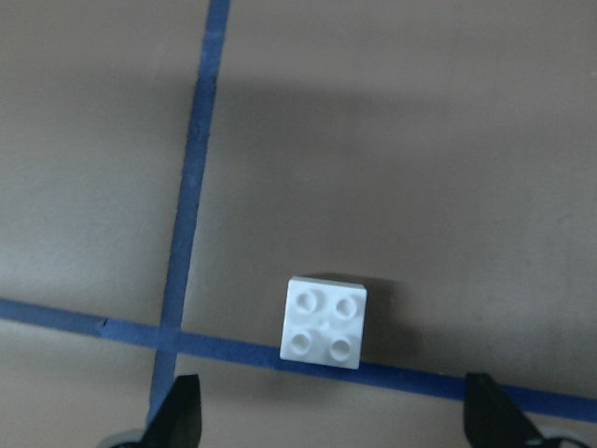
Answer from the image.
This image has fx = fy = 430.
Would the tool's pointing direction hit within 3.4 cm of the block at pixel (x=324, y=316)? Yes
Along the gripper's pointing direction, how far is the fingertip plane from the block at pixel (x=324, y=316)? 0.007 m
